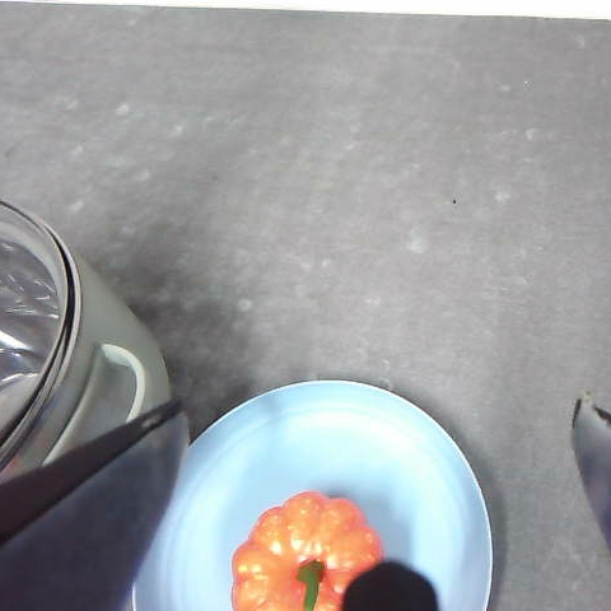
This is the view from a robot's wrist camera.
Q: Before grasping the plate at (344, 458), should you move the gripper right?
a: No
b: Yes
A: a
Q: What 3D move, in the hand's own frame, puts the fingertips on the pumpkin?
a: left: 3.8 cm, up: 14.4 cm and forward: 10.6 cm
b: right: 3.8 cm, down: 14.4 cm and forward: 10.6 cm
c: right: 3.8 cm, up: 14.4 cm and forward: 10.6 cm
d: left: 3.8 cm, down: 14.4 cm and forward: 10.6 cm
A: d
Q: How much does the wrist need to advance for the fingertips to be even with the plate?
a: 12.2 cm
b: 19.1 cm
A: b
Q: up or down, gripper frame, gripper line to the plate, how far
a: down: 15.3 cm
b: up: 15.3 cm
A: a
